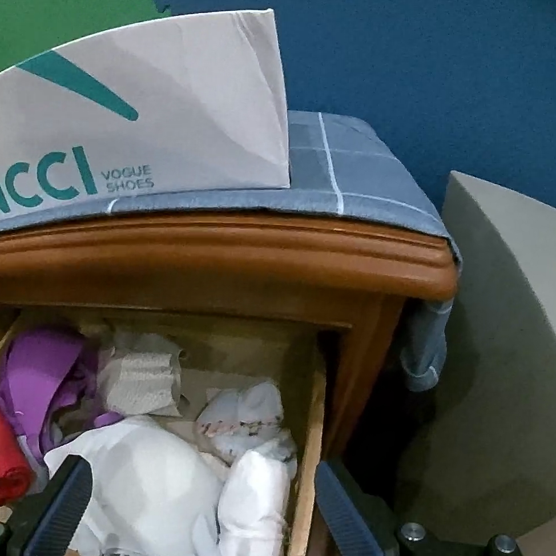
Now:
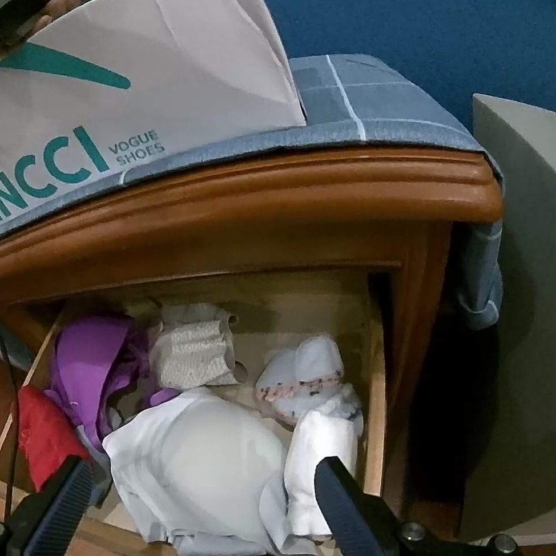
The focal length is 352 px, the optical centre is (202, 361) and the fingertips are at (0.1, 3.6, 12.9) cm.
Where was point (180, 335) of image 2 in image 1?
[130, 362]
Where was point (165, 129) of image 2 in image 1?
[159, 167]
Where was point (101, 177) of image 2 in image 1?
[88, 199]
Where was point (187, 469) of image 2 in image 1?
[125, 492]
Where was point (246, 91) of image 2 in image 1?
[242, 146]
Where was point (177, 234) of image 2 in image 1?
[149, 270]
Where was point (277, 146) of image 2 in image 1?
[260, 207]
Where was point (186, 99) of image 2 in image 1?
[186, 143]
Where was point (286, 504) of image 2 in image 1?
[218, 534]
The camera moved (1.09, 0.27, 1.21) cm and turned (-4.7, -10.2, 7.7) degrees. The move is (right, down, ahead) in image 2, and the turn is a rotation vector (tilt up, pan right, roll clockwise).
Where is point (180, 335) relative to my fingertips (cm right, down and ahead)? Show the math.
In image 1: (130, 362)
Lens distortion: small
Without the rotation = (130, 362) rotated by (4.7, 10.2, -7.7) degrees = (192, 339)
Parallax in x = 192 - 180 = 12 px
Pixels from centre = 192 - 202 = -10 px
Depth = (focal length · move right - pixels from centre · move ahead) / parallax = (352 · 1.09 - (-10) · 1.21) / 12 = (383.68 - (-12.1)) / 12 = 395.78 / 12 = 33.0 cm
Right of the camera = (x - centre x) · depth / focal length = (180 - 202) · 33.0 / 352 = -2.1 cm
Down from the camera = (y - centre y) · depth / focal length = (335 - 361) · 33.0 / 352 = -2.4 cm
Offset = (right, down, depth) - fingertips = (-2.1, -2.4, 33.0) - (0.1, 3.6, 12.9) = (-2.2, -6.0, 20.1) cm
Between the fingers? no
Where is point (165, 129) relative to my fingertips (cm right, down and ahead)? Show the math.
In image 1: (159, 167)
Lens distortion: too large to triangulate
Depth ≈ 16.7 cm
Right of the camera ≈ -2.1 cm
Down from the camera ≈ -13.2 cm
Offset = (right, down, depth) - fingertips = (-2.1, -13.2, 16.7) - (0.1, 3.6, 12.9) = (-2.2, -16.8, 3.8) cm
Between the fingers? no
